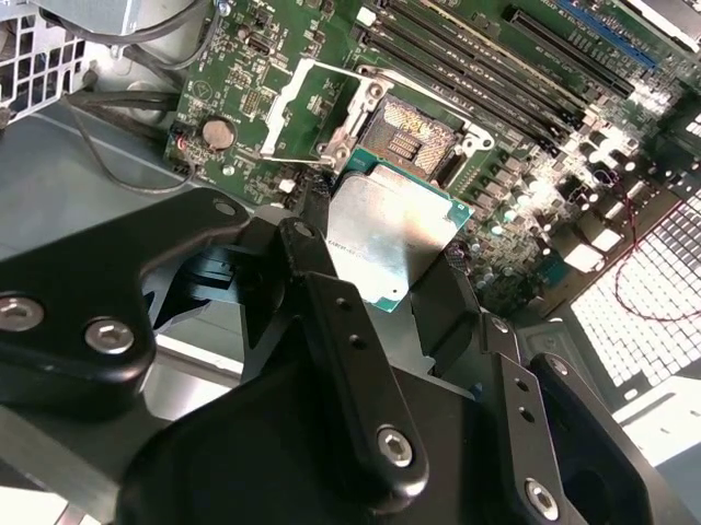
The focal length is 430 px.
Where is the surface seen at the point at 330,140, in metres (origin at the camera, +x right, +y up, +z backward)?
(-0.012, 0.077, -0.280)

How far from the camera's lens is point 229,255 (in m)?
0.106

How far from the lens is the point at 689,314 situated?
9.30 inches

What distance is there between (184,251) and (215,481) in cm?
4.8

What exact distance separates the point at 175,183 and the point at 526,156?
24.0 centimetres

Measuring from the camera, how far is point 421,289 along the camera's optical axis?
15.5 cm

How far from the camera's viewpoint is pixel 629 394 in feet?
0.820

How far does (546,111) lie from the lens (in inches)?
10.71

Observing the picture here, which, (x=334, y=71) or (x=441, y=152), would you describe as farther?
(x=441, y=152)

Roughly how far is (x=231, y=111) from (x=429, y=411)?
0.252m

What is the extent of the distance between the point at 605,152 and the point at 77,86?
1.148ft

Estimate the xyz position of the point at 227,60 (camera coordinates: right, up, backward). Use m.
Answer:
(-0.075, 0.122, -0.263)

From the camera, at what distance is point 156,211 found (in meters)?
0.093

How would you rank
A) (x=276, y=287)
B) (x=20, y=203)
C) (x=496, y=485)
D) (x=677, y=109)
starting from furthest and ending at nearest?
(x=677, y=109), (x=20, y=203), (x=276, y=287), (x=496, y=485)

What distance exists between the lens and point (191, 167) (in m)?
0.297

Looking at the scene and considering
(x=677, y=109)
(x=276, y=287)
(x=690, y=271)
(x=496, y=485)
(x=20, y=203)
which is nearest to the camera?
(x=496, y=485)

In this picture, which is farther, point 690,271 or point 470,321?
point 690,271

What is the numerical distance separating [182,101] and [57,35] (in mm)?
71

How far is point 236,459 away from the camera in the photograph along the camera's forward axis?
60 millimetres

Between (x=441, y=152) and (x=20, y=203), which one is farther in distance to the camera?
(x=441, y=152)

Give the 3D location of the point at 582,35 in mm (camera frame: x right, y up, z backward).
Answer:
(134, 130, -247)

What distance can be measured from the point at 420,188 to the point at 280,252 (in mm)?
61

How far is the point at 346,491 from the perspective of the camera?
6.1 cm
